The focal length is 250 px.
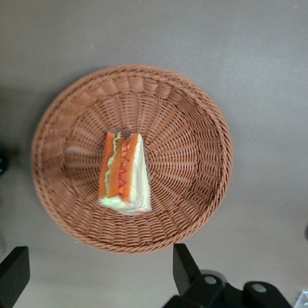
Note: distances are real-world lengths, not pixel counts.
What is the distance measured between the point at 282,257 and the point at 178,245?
1.547ft

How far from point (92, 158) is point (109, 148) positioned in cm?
5.6

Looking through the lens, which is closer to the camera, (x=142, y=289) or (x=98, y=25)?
(x=98, y=25)

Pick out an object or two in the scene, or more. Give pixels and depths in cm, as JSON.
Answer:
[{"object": "sandwich", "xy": [125, 173], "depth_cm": 31.0}, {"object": "basket", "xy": [192, 147], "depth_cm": 40.9}]

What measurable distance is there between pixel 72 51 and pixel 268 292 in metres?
0.360

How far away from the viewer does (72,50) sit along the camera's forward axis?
13.79 inches

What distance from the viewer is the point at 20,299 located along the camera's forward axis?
0.469 meters

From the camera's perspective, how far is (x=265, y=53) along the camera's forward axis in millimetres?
390

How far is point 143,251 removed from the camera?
405 millimetres

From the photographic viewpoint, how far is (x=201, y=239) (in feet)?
1.576

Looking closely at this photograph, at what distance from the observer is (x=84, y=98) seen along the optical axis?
34.2 centimetres

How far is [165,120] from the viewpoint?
38.4 centimetres

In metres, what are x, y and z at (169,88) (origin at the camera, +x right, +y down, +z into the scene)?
(0.021, -0.090, 0.345)

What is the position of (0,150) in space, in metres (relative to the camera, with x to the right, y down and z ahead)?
(-0.244, -0.005, 0.377)

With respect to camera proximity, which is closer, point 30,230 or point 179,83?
point 179,83

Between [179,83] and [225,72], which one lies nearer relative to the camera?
[179,83]

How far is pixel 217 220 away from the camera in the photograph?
473mm

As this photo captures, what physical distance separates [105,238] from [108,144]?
16.0cm
